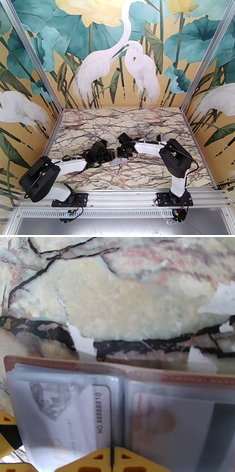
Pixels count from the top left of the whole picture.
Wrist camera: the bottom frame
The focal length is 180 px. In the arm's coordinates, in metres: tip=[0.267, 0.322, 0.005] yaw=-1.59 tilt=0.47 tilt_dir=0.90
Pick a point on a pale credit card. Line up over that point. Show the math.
Pale credit card: at (65, 424)
Where the gripper would land: (118, 441)
Error right in the picture ≈ -0.028 m
Error up in the picture ≈ 0.008 m
Picture right, in the arm's axes = (cos(yaw), sin(yaw)) = (cos(-1.59), sin(-1.59)) = (-0.019, -1.000)
Picture up, in the arm's axes = (-sin(yaw), cos(yaw)) = (1.000, -0.019)
Move = error right * picture right + error up * picture up = -0.028 * (-0.019, -1.000) + 0.008 * (1.000, -0.019) = (0.009, 0.028) m
Target = tip + move = (0.267, 0.322) + (0.009, 0.028) = (0.276, 0.350) m
Distance to move = sqrt(0.009^2 + 0.028^2) = 0.029 m
Lined up before the move (within 0.02 m)? 0.029 >= 0.02, so no
